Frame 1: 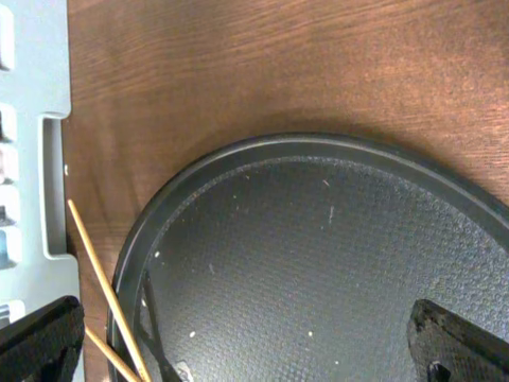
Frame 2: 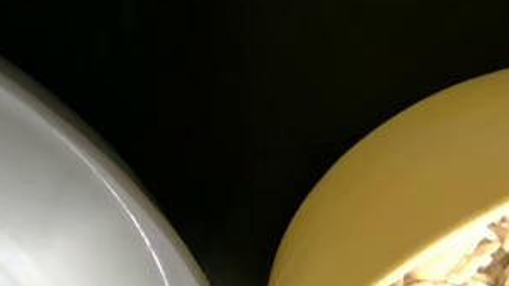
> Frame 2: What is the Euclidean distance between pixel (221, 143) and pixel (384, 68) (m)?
around 0.032 meters
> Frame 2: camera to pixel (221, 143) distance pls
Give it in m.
around 0.102 meters
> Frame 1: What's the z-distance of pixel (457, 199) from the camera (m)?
around 0.198 meters
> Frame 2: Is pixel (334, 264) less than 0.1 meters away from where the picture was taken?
yes
